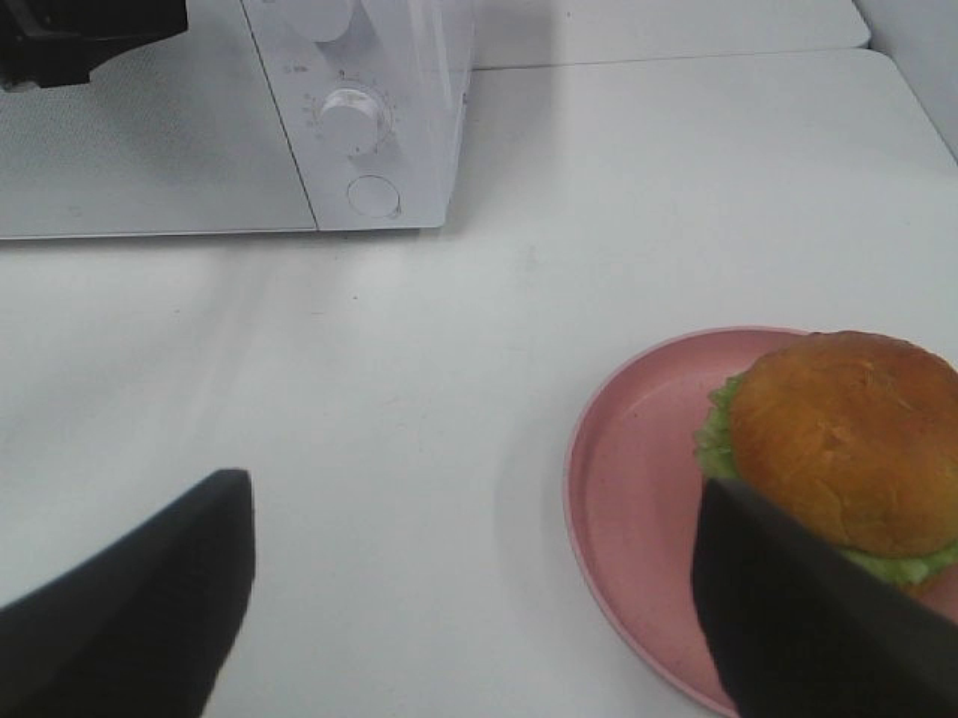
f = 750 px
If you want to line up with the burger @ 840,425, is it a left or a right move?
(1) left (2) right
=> (2)
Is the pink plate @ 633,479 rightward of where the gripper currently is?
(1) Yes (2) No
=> (1)
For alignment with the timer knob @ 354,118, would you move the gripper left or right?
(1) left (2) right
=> (1)
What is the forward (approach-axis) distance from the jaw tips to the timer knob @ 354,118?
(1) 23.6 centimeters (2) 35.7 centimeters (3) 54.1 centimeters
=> (2)
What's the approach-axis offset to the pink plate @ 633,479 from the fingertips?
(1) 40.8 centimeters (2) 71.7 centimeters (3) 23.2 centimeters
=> (3)
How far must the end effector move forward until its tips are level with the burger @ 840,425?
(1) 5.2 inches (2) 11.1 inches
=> (1)
